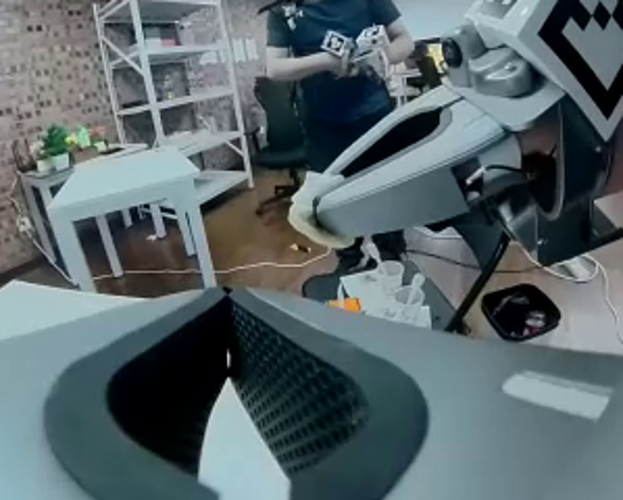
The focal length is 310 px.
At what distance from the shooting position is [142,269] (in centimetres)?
190.9

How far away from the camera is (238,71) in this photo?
3263 millimetres

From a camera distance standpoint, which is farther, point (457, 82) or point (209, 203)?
point (209, 203)

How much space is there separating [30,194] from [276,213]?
1881mm

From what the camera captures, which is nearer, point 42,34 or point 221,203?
point 42,34

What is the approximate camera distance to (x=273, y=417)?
0.322 ft

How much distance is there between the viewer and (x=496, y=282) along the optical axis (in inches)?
61.29

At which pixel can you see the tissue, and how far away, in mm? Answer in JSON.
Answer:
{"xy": [305, 217], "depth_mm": 175}

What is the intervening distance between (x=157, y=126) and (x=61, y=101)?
32.44 inches

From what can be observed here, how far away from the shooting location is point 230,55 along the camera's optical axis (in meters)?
2.389

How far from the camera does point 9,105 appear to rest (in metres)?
1.356

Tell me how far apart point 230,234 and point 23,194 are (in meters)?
1.555

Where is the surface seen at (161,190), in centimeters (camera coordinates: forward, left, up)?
(105.4, 53.9, 19.4)

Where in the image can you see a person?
(336, 61)

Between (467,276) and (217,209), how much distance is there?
6.434 ft

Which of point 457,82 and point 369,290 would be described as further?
point 369,290

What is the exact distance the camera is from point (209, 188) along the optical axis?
2.638 meters

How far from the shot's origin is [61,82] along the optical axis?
5.332 ft

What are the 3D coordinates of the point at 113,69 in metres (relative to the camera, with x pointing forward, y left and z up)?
(1.947, 1.606, 1.411)
